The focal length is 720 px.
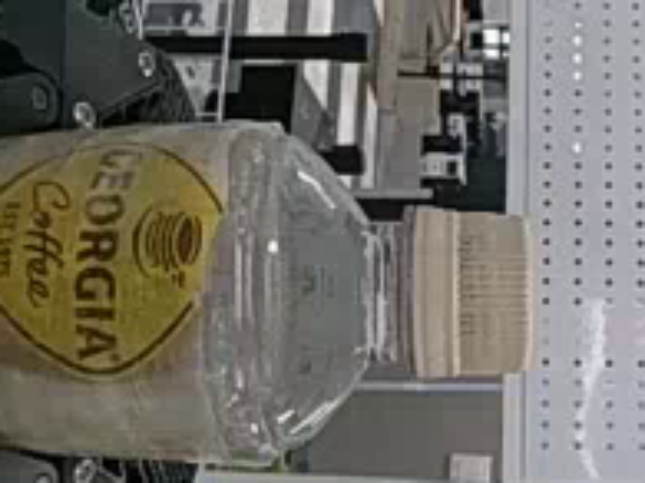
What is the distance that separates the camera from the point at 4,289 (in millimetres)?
111

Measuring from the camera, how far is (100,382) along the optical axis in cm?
10.8

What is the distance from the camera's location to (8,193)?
11.4 centimetres

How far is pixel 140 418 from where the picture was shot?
0.357ft

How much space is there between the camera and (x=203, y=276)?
0.103m

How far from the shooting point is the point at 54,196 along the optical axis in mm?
111

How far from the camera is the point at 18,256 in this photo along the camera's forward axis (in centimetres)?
11.1

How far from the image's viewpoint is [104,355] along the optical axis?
0.349 feet
